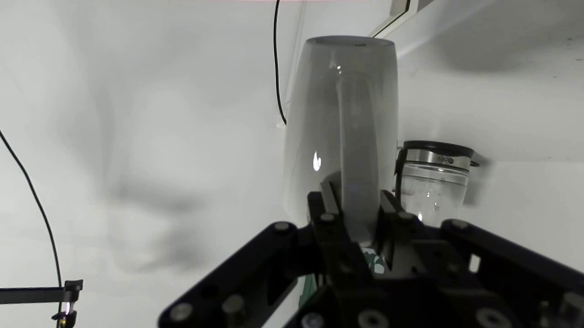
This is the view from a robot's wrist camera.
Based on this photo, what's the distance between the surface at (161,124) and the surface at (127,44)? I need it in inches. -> 8.9 in
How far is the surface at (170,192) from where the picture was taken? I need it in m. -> 0.892 m
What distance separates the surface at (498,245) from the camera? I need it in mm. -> 109 mm
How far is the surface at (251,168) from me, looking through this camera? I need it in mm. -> 933 mm
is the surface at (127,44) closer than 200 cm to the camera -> yes
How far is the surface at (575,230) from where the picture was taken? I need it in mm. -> 637 mm
